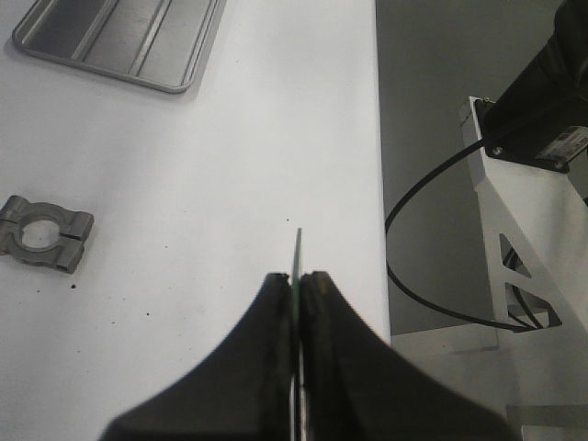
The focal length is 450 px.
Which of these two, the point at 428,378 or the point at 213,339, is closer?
the point at 428,378

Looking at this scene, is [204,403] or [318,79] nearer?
[204,403]

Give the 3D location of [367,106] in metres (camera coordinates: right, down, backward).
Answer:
(0.074, -0.095, -0.456)

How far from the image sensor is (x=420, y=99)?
1.265 m

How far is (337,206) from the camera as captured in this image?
0.373m

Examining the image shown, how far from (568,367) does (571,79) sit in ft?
0.818

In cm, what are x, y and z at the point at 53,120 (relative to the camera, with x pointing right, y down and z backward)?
(-18.2, -6.0, -34.4)

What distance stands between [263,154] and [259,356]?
31.2 cm

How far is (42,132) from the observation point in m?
0.336

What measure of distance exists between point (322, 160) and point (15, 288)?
24.6 centimetres

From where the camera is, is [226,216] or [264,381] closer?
[264,381]

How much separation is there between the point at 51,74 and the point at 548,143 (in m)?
0.445

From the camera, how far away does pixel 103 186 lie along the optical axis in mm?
324

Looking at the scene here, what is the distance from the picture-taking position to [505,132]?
43.6cm

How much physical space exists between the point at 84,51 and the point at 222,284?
0.781 ft

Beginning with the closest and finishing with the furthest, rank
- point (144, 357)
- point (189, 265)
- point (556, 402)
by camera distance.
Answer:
point (144, 357) < point (189, 265) < point (556, 402)

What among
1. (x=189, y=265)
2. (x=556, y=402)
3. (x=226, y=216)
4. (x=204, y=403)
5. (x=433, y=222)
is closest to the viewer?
(x=204, y=403)

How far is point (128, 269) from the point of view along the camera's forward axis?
11.65 inches

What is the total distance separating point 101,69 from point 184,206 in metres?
0.145

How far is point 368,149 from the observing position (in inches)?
16.55

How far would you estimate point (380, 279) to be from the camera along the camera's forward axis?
344 millimetres

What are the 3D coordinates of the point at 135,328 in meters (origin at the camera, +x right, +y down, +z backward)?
(-0.097, 0.079, -0.277)

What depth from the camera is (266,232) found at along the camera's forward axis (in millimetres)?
340
